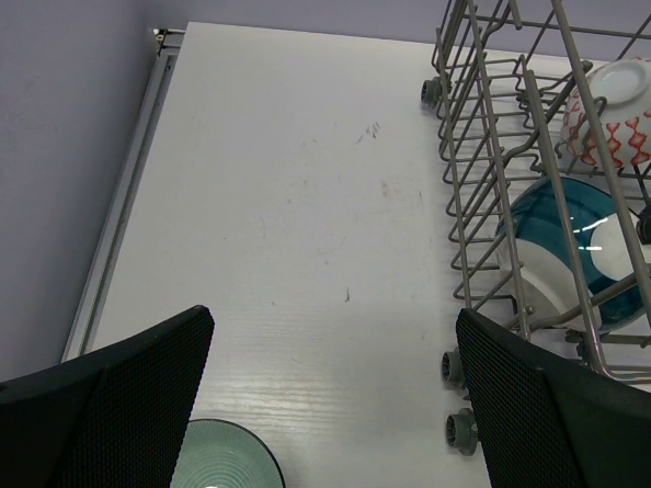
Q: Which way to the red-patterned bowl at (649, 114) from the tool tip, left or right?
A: right
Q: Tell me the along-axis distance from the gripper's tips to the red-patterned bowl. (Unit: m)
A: 0.279 metres in the pointing direction.
